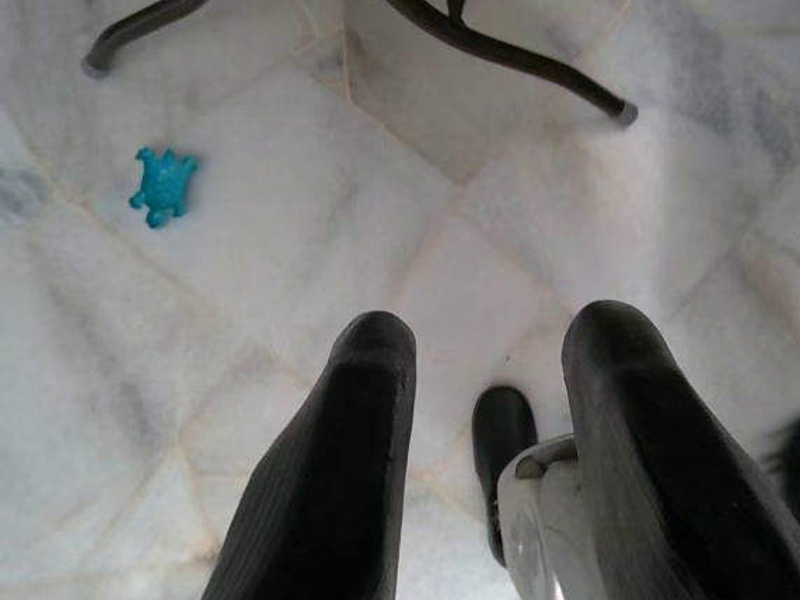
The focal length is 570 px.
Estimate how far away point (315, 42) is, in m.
0.644
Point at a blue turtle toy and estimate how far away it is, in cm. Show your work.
Pixel: (166, 187)
Edge pixels: (149, 227), (171, 147)
Size in pixels = sqrt((171 - 149)**2 + (227 - 147)**2) = 83 px
True size ~ 9.1 cm
Distance from the camera = focal length * true size / size in pixels = 570 * 9.1 / 83 = 62.5 cm
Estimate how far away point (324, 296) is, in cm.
63.1
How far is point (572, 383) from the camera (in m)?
0.095
